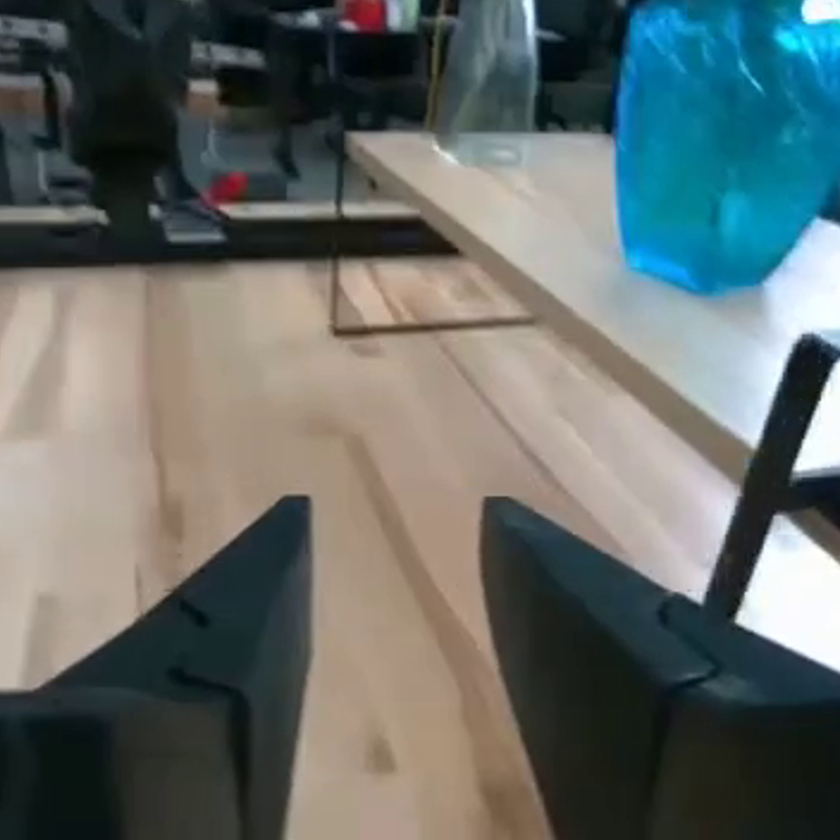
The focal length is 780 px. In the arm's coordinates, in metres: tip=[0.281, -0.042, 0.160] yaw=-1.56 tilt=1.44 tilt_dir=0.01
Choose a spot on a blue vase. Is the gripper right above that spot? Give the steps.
Blue vase: at (760, 56)
Going straight down, the gripper lands: below the picture
Offset right in the picture ≈ 0.123 m
Offset up in the picture ≈ 0.179 m
Picture right, in the arm's axes = (cos(yaw), sin(yaw)) = (cos(-1.56), sin(-1.56)) = (0.011, -1.000)
Picture up, in the arm's axes = (-sin(yaw), cos(yaw)) = (1.000, 0.011)
Move = offset right × picture right + offset up × picture up = 0.123 × (0.011, -1.000) + 0.179 × (1.000, 0.011) = (0.180, -0.121) m
New position = tip + move = (0.281, -0.042) + (0.180, -0.121) = (0.461, -0.163) m
Distance to move = √(0.180² + (-0.121)²) = 0.217 m
Lined up (within 0.02 m)? 0.217 ≥ 0.02, so no
